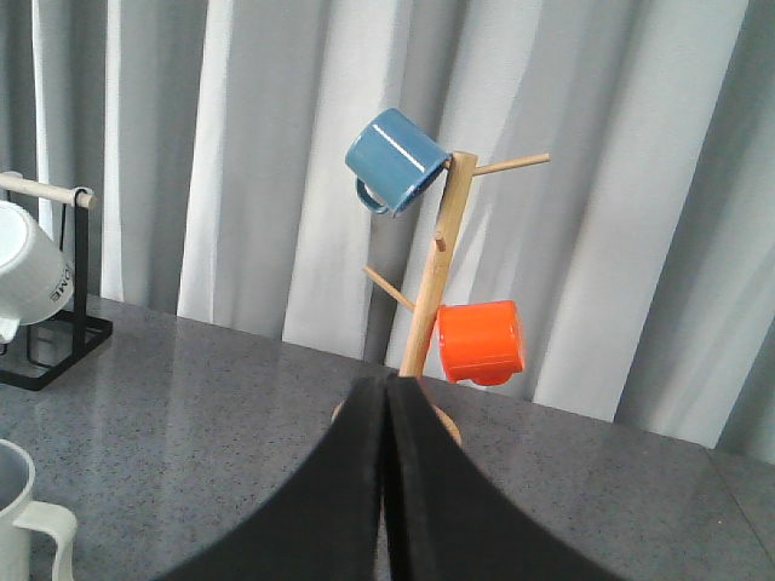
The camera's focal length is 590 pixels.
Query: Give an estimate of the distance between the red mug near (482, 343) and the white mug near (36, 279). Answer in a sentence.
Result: The Euclidean distance from the red mug near (482, 343) to the white mug near (36, 279) measures 389 millimetres.
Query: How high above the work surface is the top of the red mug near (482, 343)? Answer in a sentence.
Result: Measured up from the work surface, the highest point of the red mug near (482, 343) is at 159 millimetres.
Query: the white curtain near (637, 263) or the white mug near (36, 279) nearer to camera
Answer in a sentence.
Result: Of the white mug near (36, 279) and the white curtain near (637, 263), the one nearer the lens is the white mug.
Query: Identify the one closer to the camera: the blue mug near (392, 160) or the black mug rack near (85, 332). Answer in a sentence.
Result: The blue mug near (392, 160) and the black mug rack near (85, 332) differ in depth, and the closer of them is the blue mug.
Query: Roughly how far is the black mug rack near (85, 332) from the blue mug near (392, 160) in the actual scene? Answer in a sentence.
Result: The straight-line distance between the black mug rack near (85, 332) and the blue mug near (392, 160) is 398 millimetres.
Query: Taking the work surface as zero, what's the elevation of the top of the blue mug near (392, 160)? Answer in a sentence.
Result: The top of the blue mug near (392, 160) is 298 millimetres above the work surface.
